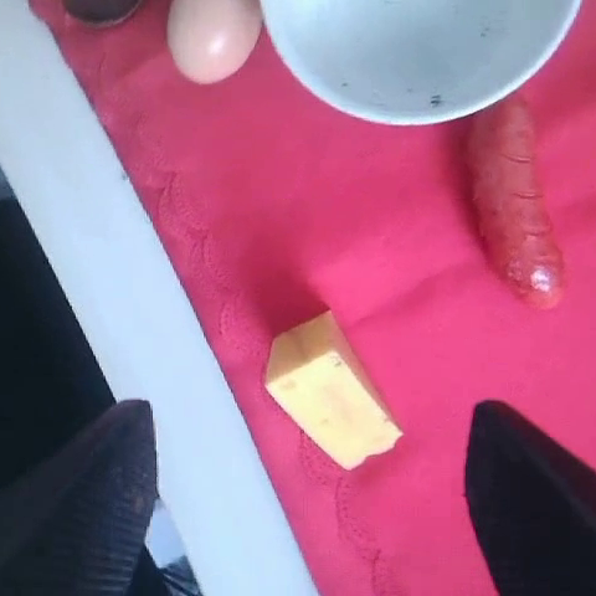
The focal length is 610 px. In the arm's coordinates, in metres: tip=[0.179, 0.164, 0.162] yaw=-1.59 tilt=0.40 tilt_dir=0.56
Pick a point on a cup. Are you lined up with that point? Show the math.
Cup: pixel (388, 61)
Spot straight below the gripper: (388, 336)
Error right in the image ~ -0.005 m
Error up in the image ~ 0.131 m
Image right, in the arm's axes = (cos(yaw), sin(yaw)) = (cos(-1.59), sin(-1.59)) = (-0.019, -1.000)
Image up, in the arm's axes = (-sin(yaw), cos(yaw)) = (1.000, -0.019)
Move = error right * image right + error up * image up = -0.005 * (-0.019, -1.000) + 0.131 * (1.000, -0.019) = (0.131, 0.003) m
New position = tip + move = (0.179, 0.164) + (0.131, 0.003) = (0.310, 0.167) m
Distance to move = sqrt(0.131**2 + 0.003**2) = 0.131 m
Lined up (within 0.02 m)? 0.131 >= 0.02, so no
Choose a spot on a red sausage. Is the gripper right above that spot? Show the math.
Red sausage: pixel (525, 255)
Spot straight below the gripper: (388, 336)
Error right in the image ~ 0.058 m
Error up in the image ~ 0.040 m
Image right, in the arm's axes = (cos(yaw), sin(yaw)) = (cos(-1.59), sin(-1.59)) = (-0.019, -1.000)
Image up, in the arm's axes = (-sin(yaw), cos(yaw)) = (1.000, -0.019)
Move = error right * image right + error up * image up = 0.058 * (-0.019, -1.000) + 0.040 * (1.000, -0.019) = (0.039, -0.059) m
New position = tip + move = (0.179, 0.164) + (0.039, -0.059) = (0.218, 0.105) m
Distance to move = sqrt(0.039**2 + (-0.059)**2) = 0.071 m
Lined up (within 0.02 m)? 0.071 >= 0.02, so no
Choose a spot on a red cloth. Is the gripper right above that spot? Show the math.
Red cloth: pixel (291, 207)
Spot straight below the gripper: (388, 336)
Error right in the image ~ -0.050 m
Error up in the image ~ 0.062 m
Image right, in the arm's axes = (cos(yaw), sin(yaw)) = (cos(-1.59), sin(-1.59)) = (-0.019, -1.000)
Image up, in the arm's axes = (-sin(yaw), cos(yaw)) = (1.000, -0.019)
Move = error right * image right + error up * image up = -0.050 * (-0.019, -1.000) + 0.062 * (1.000, -0.019) = (0.063, 0.049) m
New position = tip + move = (0.179, 0.164) + (0.063, 0.049) = (0.242, 0.213) m
Distance to move = sqrt(0.063**2 + 0.049**2) = 0.080 m
Lined up (within 0.02 m)? 0.080 >= 0.02, so no
